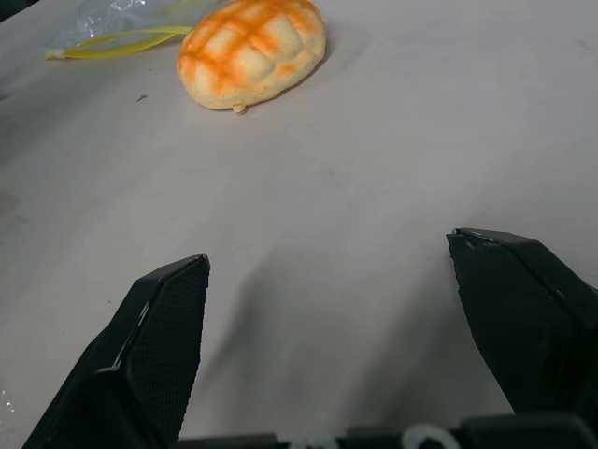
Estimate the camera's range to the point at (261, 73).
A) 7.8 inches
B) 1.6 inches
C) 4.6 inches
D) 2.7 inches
A) 7.8 inches
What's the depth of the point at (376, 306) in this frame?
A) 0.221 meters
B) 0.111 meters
B) 0.111 meters
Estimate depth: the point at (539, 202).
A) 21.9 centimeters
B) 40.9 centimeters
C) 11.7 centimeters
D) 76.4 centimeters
C) 11.7 centimeters
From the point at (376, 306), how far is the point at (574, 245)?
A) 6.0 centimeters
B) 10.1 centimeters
A) 6.0 centimeters
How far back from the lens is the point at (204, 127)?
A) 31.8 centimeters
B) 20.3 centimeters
B) 20.3 centimeters
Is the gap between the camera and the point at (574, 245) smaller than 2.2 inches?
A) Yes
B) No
B) No
